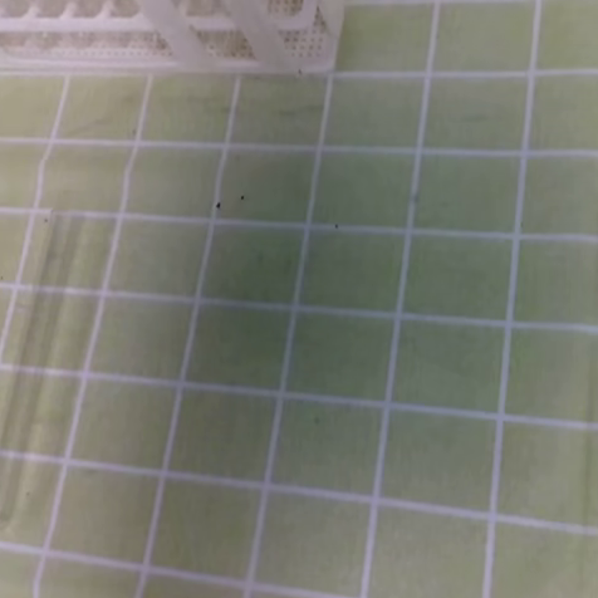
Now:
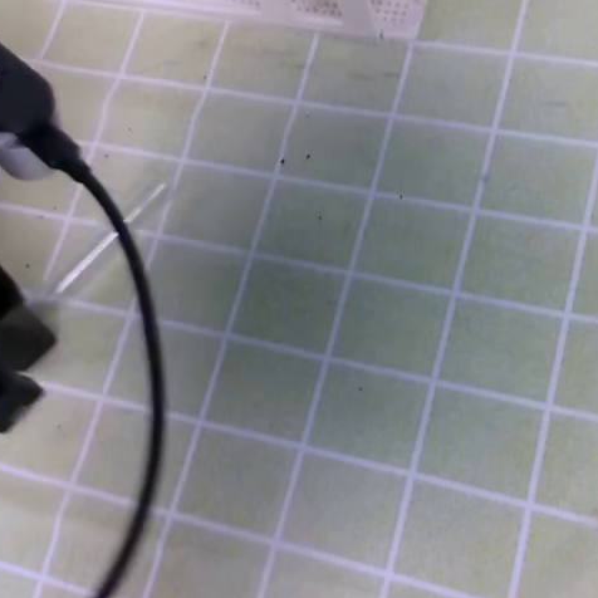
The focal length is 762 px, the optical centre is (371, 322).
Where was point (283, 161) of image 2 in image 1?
[218, 205]
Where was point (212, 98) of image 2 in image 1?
[143, 151]
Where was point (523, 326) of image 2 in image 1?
[467, 339]
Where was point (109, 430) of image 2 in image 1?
[77, 492]
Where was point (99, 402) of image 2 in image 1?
[64, 466]
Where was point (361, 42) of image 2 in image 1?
[281, 79]
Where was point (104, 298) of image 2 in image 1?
[58, 361]
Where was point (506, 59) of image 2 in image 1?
[423, 80]
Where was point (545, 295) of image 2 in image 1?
[486, 307]
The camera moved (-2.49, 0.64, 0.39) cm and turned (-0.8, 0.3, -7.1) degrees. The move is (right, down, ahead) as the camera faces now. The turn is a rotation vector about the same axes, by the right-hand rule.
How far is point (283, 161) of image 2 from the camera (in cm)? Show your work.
Same point in image 1: (218, 205)
Lens distortion: small
Without the rotation = (218, 205) rotated by (0.8, -0.3, 7.1) degrees = (230, 176)
Parallax in x = 230 − 283 = -53 px
Pixels from centre = 230 − 371 = -141 px
Depth = (focal length × move right − pixels from centre × move ahead) / parallax = (762 × (-2.49) − (-141) × 0.39) / (-53) = (-1897.38 − (-54.99)) / (-53) = -1842.39 / (-53) = 34.8 cm
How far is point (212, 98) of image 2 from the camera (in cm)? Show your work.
Same point in image 1: (143, 151)
Lens distortion: small
Without the rotation = (143, 151) rotated by (0.8, -0.3, 7.1) degrees = (162, 112)
Parallax in x = 162 − 212 = -50 px
Pixels from centre = 162 − 371 = -209 px
Depth = (focal length × move right − pixels from centre × move ahead) / parallax = (762 × (-2.49) − (-209) × 0.39) / (-50) = (-1897.38 − (-81.51)) / (-50) = -1815.87 / (-50) = 36.3 cm
